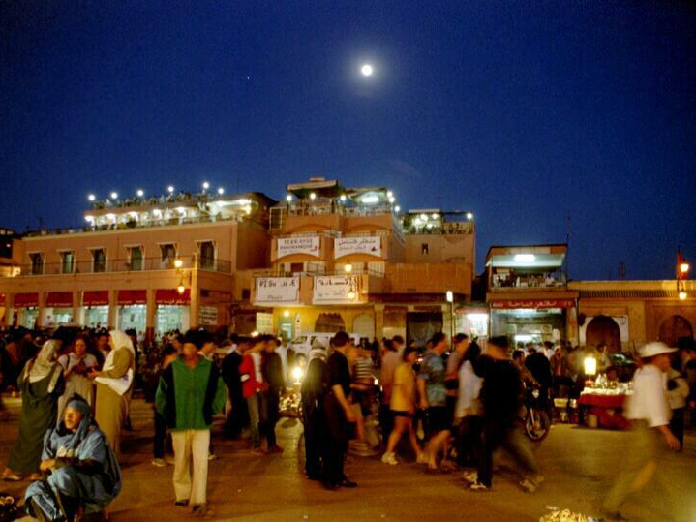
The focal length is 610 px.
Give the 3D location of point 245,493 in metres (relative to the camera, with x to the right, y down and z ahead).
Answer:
(-1.14, 2.58, 6.72)

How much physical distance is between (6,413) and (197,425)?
8.44 m

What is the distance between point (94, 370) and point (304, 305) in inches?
992

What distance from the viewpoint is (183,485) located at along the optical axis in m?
6.04

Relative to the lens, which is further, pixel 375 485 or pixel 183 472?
pixel 375 485

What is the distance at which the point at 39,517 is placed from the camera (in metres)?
4.63

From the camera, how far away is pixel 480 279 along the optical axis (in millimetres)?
39253

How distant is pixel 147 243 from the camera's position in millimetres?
40528

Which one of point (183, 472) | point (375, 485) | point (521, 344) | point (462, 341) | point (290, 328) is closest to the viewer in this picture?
point (183, 472)

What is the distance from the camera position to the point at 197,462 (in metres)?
5.84

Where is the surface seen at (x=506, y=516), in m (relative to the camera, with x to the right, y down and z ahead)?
(1.55, 2.49, 5.94)

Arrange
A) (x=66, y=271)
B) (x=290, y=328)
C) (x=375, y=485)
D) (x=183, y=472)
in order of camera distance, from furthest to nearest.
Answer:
1. (x=66, y=271)
2. (x=290, y=328)
3. (x=375, y=485)
4. (x=183, y=472)

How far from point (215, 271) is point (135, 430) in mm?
26112

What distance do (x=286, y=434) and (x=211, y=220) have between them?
99.4 ft

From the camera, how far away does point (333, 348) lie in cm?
760

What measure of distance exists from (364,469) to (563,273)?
2537 centimetres

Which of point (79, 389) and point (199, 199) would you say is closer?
point (79, 389)

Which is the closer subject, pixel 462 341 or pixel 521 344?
pixel 462 341

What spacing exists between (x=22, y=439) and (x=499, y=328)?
26.6 metres

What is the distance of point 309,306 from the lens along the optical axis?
33.4 meters

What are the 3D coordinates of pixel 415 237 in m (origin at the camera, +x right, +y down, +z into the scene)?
(4.65, -1.60, 41.67)

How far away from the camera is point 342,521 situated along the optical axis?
5754mm

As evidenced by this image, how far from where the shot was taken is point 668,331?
2997 centimetres
